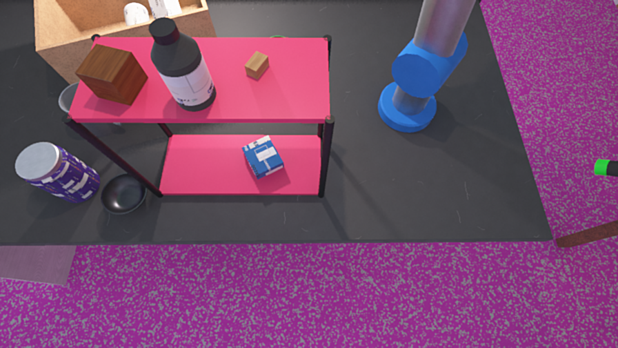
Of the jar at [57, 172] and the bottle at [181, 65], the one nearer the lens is the bottle.
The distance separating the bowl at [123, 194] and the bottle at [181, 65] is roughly 0.488m.
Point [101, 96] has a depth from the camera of 0.463m.
